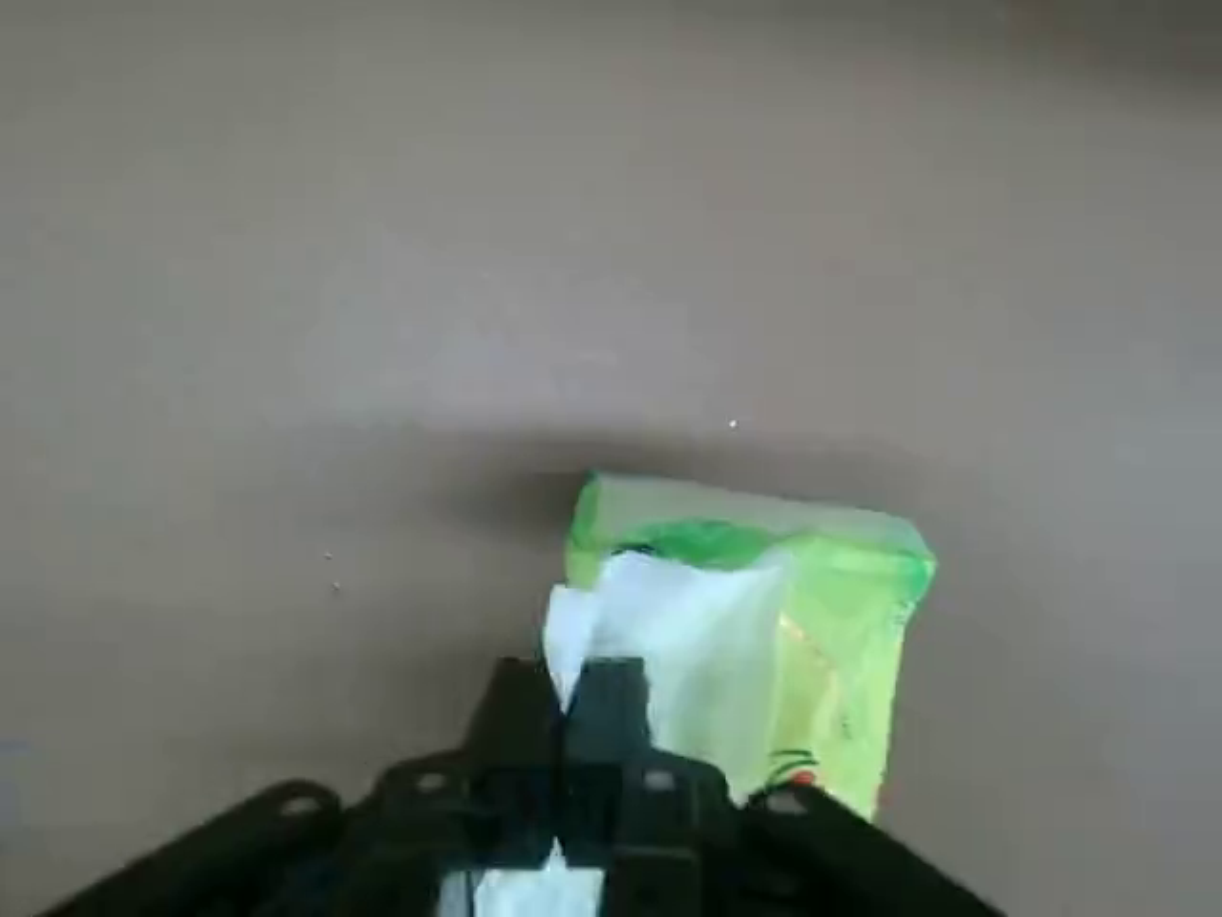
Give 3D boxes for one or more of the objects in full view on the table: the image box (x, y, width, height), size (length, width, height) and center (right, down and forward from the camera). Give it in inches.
1. green tissue packet: [565, 474, 371, 346], [3.6, 2.9, 2.8], [1.2, 1.7, 8.1] in

